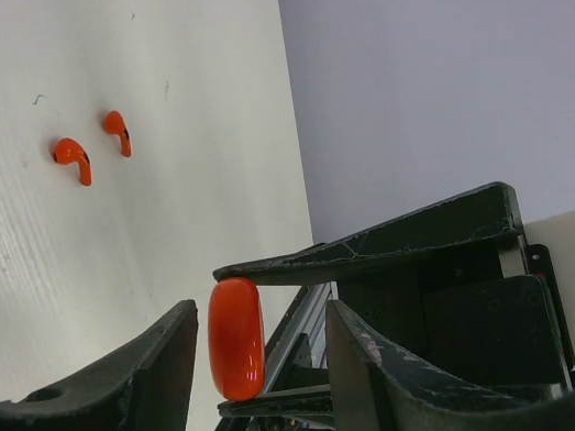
the case grip opening ... 2 centimeters
max dimension of the case ... 5 centimeters
the case depth (from camera) ... 16 centimeters
